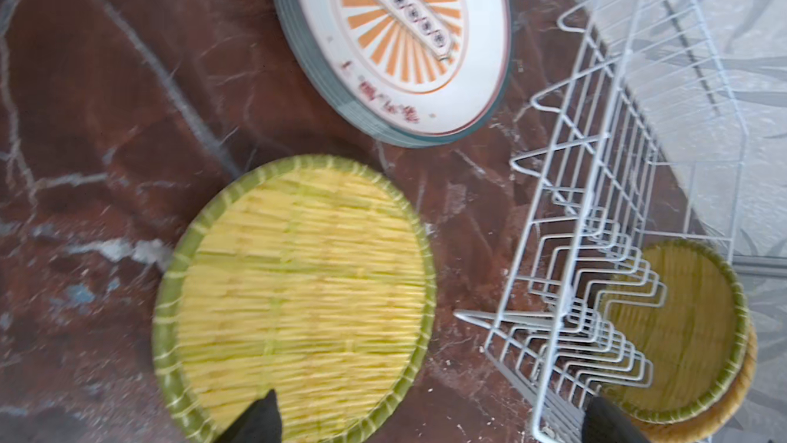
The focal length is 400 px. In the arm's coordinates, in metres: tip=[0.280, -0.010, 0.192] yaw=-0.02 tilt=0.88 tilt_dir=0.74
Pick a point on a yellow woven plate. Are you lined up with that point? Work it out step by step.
Yellow woven plate: at (666, 434)
Going straight down, the gripper lands at: (232, 311)
Gap right in the image: about 0.352 m
Gap up in the image: about -0.135 m
Image right, in the arm's axes = (cos(yaw), sin(yaw)) = (cos(-0.02), sin(-0.02)) = (1.000, -0.020)
Image up, in the arm's axes = (-sin(yaw), cos(yaw)) = (0.020, 1.000)
Move = gap right * image right + gap up * image up = 0.352 * (1.000, -0.020) + (-0.135) * (0.020, 1.000) = (0.349, -0.142) m
Target = tip + move = (0.280, -0.010) + (0.349, -0.142) = (0.629, -0.152) m
Length of the move = sqrt(0.349^2 + (-0.142)^2) = 0.377 m
Lined up (within 0.02 m)? 0.377 >= 0.02, so no
